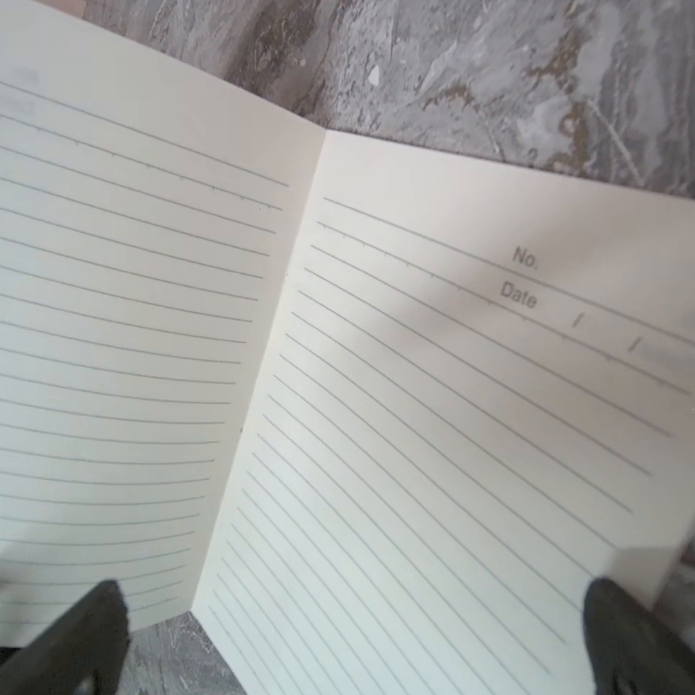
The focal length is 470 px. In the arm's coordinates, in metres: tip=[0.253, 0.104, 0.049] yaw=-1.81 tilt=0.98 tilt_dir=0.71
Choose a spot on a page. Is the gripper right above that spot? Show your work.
Page: pixel (479, 434)
Spot straight below the gripper: (482, 558)
Gap right in the picture ~ -0.001 m
Gap up in the picture ~ 0.029 m
Picture right, in the arm's axes = (cos(yaw), sin(yaw)) = (cos(-1.81), sin(-1.81)) = (-0.237, -0.972)
Picture up, in the arm's axes = (-sin(yaw), cos(yaw)) = (0.972, -0.237)
Move = gap right * picture right + gap up * picture up = -0.001 * (-0.237, -0.972) + 0.029 * (0.972, -0.237) = (0.028, -0.006) m
Goal = tip + move = (0.253, 0.104) + (0.028, -0.006) = (0.281, 0.098) m
Distance to move = sqrt(0.028**2 + (-0.006)**2) = 0.029 m
Lined up (within 0.02 m)? 0.029 >= 0.02, so no
